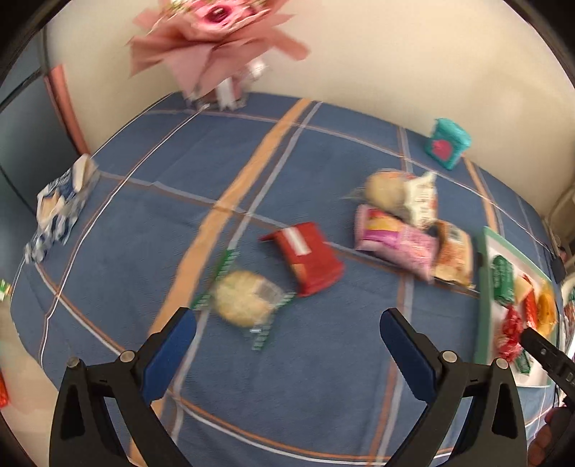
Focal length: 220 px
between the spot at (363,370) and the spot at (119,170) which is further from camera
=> The spot at (119,170).
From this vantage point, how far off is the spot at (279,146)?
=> 32.4 cm.
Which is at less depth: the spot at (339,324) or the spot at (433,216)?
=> The spot at (339,324).
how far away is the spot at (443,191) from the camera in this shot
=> 30.3 cm.
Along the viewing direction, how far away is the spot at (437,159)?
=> 35.3 cm.
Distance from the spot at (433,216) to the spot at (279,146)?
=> 24.9 cm.
